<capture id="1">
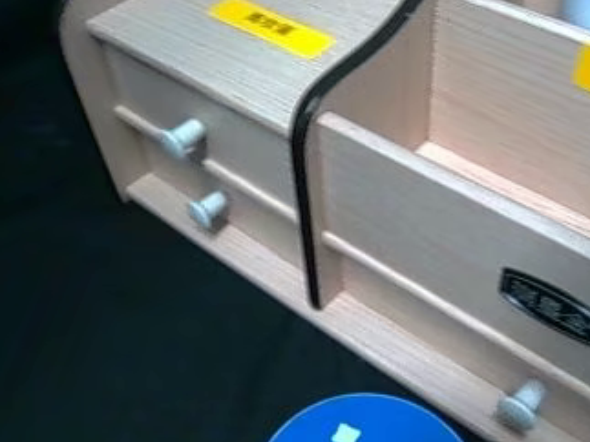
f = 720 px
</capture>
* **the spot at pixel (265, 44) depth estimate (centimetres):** 24.3
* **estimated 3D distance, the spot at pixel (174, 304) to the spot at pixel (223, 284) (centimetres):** 2.0
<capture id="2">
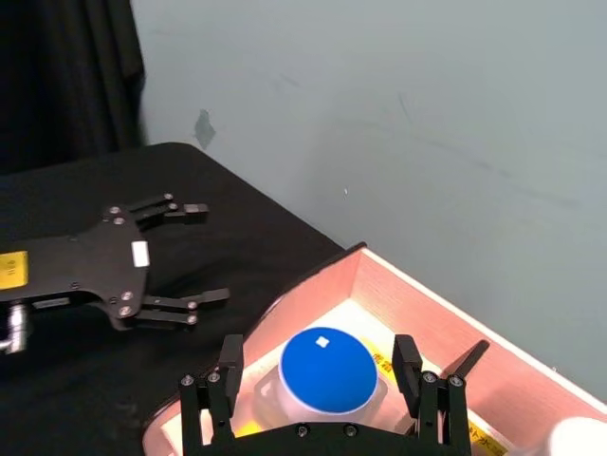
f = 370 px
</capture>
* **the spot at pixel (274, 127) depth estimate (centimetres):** 55.4
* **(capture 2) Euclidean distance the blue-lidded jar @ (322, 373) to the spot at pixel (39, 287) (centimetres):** 18.2
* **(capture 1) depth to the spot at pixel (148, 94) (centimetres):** 26.6
